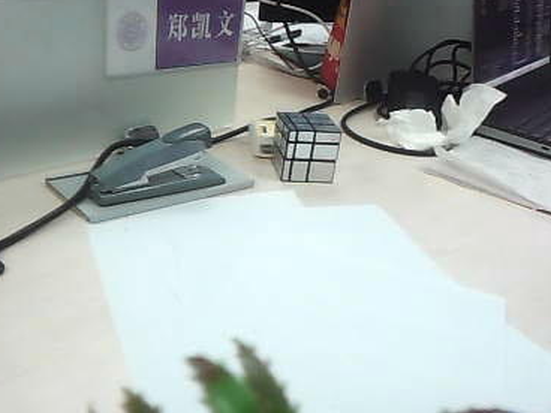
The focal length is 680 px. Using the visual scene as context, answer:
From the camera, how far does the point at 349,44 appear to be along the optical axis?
3.166 ft

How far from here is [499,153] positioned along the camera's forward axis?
86.7cm

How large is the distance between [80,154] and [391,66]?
541mm

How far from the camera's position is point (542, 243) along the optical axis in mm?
658

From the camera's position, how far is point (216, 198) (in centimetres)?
66.0

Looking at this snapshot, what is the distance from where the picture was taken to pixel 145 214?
24.05 inches

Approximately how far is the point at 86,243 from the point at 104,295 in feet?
0.258

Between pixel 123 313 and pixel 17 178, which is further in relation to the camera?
pixel 17 178

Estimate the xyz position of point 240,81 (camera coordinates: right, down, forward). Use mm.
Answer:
(-52, -186, 1025)

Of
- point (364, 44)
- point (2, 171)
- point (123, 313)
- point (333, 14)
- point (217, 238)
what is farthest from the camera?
point (333, 14)

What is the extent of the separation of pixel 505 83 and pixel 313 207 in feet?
1.577

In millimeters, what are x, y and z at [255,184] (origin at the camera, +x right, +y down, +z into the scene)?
(-21, -22, 699)

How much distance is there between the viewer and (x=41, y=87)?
634 mm

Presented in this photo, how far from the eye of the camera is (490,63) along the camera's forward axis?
94.5 centimetres

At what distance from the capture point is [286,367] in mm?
442

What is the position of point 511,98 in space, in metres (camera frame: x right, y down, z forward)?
(0.358, -0.164, 1.044)

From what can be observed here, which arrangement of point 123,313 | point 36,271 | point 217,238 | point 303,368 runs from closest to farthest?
point 303,368 → point 123,313 → point 36,271 → point 217,238

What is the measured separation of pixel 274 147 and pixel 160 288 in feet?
0.937

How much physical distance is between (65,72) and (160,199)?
0.148 m

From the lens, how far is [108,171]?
0.609 meters

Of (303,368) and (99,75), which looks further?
(99,75)

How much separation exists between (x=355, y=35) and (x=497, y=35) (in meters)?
0.195

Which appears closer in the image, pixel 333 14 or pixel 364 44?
pixel 364 44
